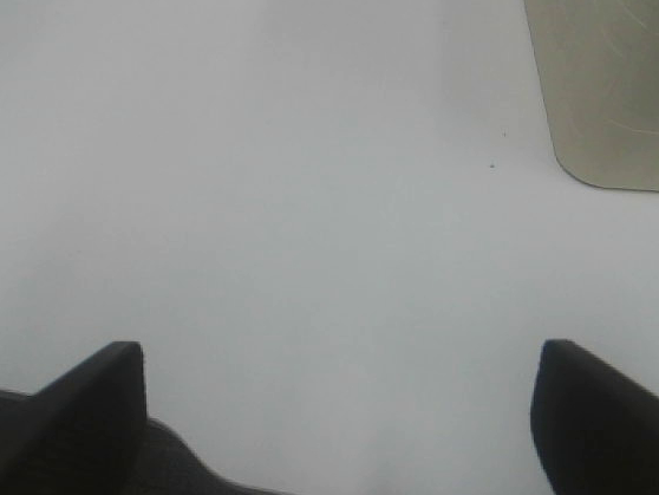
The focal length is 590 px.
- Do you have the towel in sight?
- no
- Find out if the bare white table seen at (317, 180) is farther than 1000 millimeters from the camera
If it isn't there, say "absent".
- no
